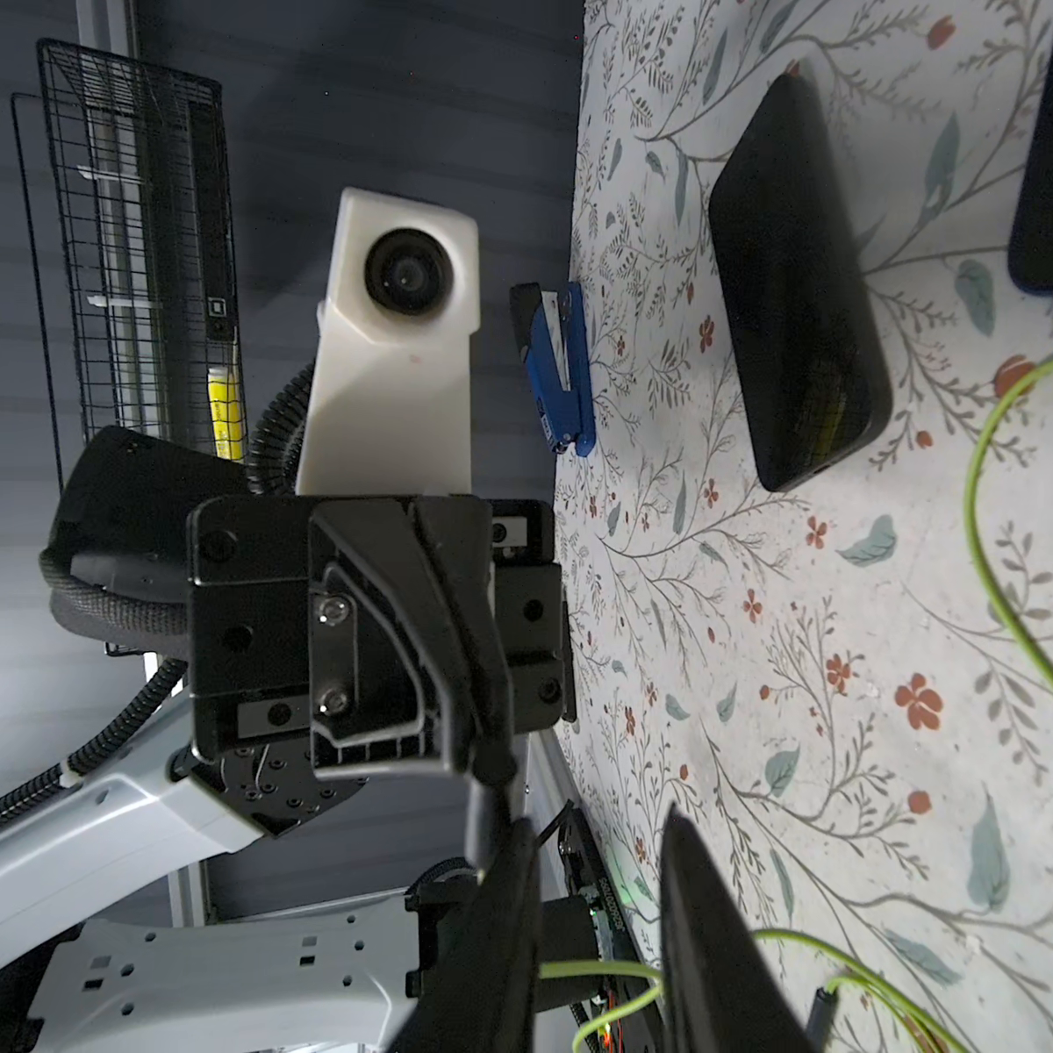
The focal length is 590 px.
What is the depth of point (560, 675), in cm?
18.4
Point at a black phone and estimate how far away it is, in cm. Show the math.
Location: (798, 312)
Edges: (758, 109), (831, 464)
Size in the image = sqrt((831 - 758)^2 + (464 - 109)^2) = 362 px
Physical size ≈ 14.9 cm
Distance from the camera = focal length * physical size / size in the image = 590 * 14.9 / 362 = 24.3 cm
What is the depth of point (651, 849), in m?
0.376
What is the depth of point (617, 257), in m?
0.436
